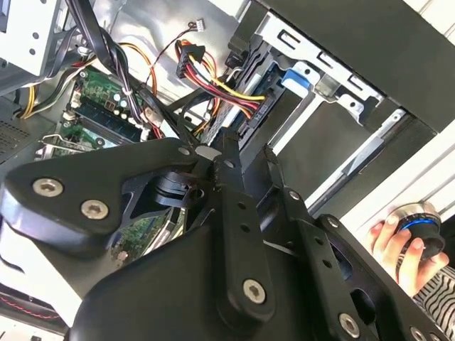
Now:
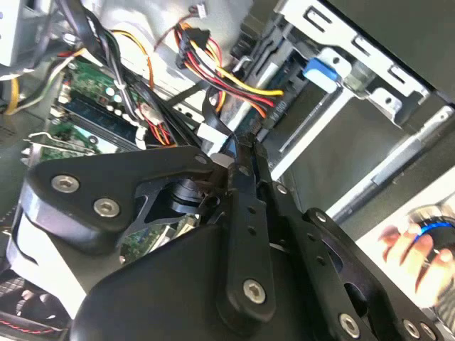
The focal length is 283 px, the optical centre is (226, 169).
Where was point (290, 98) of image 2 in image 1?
[271, 102]
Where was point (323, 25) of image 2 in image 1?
[293, 44]
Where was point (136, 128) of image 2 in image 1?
[140, 130]
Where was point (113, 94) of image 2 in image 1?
[119, 99]
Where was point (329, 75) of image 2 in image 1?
[302, 83]
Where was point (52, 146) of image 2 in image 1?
[62, 147]
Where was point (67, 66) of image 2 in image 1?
[79, 74]
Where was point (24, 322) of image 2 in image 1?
[36, 308]
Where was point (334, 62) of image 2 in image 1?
[306, 73]
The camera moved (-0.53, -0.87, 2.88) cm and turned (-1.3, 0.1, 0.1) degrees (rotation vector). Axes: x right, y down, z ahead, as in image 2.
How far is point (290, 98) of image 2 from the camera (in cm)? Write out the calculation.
Same point in image 1: (271, 102)
Lens distortion: small
With the camera's turn undone = (271, 102) rotated by (1.3, -0.1, -0.1) degrees = (271, 95)
Disparity in x = 271 − 290 = -19 px
Pixels from centre = 271 − 226 = 45 px
Depth = (focal length × move right − pixels from centre × move ahead) / disparity = (283 × (-0.53) − 45 × 2.88) / (-19) = (-149.99 − 129.6) / (-19) = -279.59 / (-19) = 14.7 cm
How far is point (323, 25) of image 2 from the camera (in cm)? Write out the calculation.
Same point in image 1: (293, 44)
Lens distortion: small
With the camera's turn undone = (293, 44) rotated by (1.3, -0.1, -0.1) degrees = (293, 36)
Disparity in x = 293 − 323 = -30 px
Pixels from centre = 293 − 226 = 67 px
Depth = (focal length × move right − pixels from centre × move ahead) / disparity = (283 × (-0.53) − 67 × 2.88) / (-30) = (-149.99 − 192.96) / (-30) = -342.95 / (-30) = 11.4 cm
